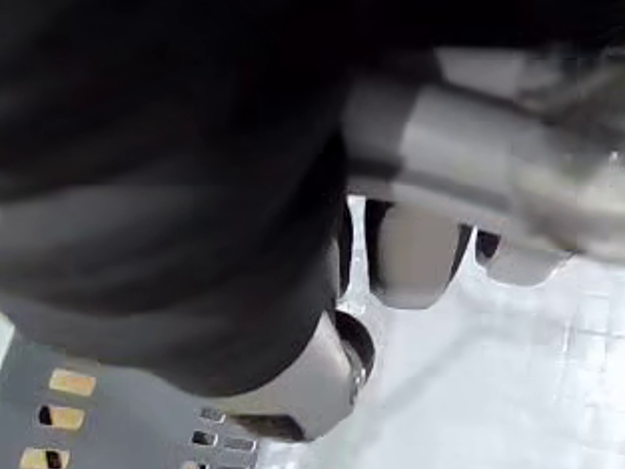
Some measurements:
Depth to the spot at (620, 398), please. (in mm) Around 305 millimetres.
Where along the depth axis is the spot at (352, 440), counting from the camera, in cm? It's about 34.9 centimetres away.
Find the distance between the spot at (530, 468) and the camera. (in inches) Around 12.2 inches.
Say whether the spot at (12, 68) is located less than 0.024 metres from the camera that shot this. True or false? false
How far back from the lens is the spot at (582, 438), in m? Roughly 0.305 metres from the viewpoint.
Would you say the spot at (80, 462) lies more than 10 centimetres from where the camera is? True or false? true
